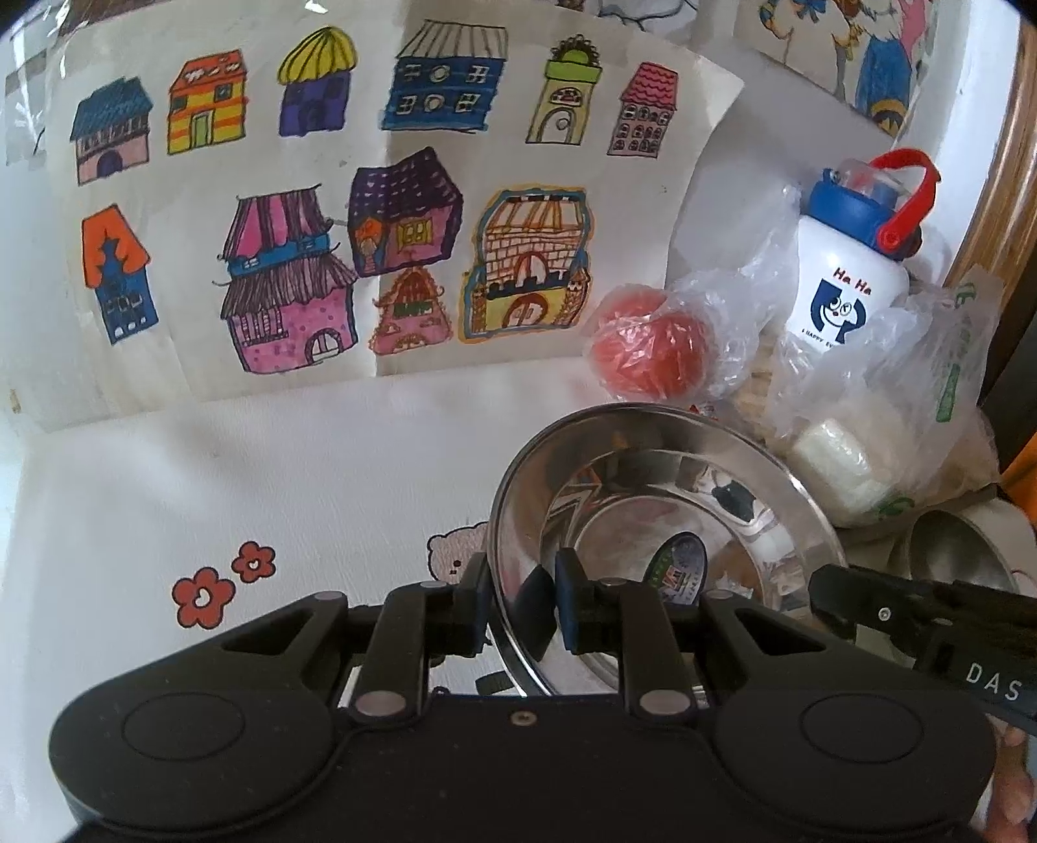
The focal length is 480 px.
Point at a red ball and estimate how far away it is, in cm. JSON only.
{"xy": [660, 358], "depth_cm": 26.8}
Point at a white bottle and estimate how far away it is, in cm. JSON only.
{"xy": [862, 220], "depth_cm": 24.8}
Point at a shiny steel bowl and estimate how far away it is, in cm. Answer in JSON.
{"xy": [617, 478], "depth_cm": 20.4}
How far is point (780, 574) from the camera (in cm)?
19.1
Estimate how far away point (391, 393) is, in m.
0.286
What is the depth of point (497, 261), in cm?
27.4
